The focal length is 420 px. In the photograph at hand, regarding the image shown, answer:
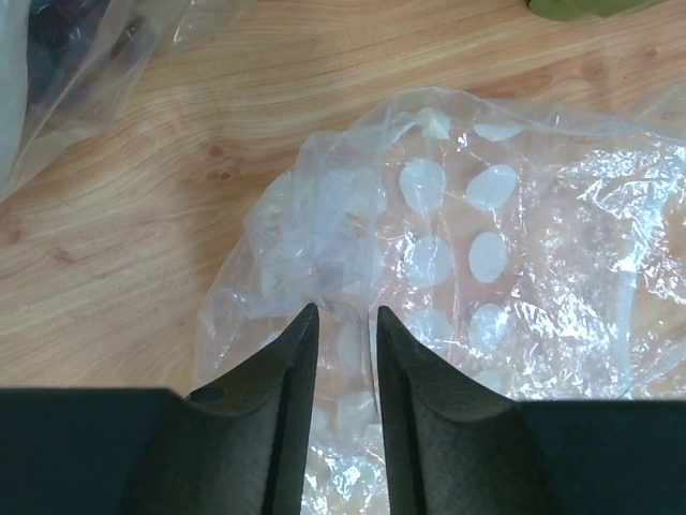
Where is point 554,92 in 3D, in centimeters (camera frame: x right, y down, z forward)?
(12.0, -9.8, 24.2)

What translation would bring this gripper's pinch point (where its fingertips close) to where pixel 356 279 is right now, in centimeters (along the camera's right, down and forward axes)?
(0.4, -1.2, 4.7)

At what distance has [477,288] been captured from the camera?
23.2 centimetres

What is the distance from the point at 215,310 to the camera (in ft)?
0.641

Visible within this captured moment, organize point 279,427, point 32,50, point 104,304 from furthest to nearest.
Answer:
point 104,304, point 32,50, point 279,427

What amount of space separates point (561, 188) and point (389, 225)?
0.367 feet

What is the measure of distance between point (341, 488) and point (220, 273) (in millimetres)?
129

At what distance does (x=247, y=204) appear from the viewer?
195 millimetres

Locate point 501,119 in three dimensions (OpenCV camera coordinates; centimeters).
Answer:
(8.3, -7.7, 22.8)

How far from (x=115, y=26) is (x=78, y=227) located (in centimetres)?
8.4

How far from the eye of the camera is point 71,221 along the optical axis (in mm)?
173

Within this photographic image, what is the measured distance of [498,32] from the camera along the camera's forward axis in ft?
0.740

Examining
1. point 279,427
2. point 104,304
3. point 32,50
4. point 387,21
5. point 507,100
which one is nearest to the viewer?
point 279,427

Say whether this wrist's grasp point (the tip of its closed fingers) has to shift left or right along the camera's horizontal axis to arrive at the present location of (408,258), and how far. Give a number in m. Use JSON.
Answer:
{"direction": "right", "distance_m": 0.031}

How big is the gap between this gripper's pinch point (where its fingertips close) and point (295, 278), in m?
0.049

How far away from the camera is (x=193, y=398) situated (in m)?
0.072

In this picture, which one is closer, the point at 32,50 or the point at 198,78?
the point at 32,50

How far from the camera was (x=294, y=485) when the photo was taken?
0.280 feet

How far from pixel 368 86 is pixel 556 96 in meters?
0.119

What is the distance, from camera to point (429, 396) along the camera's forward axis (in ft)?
0.240

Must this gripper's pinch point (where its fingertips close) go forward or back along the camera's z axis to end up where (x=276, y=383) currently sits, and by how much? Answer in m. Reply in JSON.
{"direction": "back", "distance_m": 0.069}

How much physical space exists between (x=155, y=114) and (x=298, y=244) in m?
0.083

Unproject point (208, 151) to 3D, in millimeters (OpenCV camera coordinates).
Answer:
(-64, -49, 187)

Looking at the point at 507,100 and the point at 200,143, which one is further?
the point at 507,100

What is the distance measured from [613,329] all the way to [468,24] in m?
0.207

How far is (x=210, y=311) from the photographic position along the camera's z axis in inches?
7.69
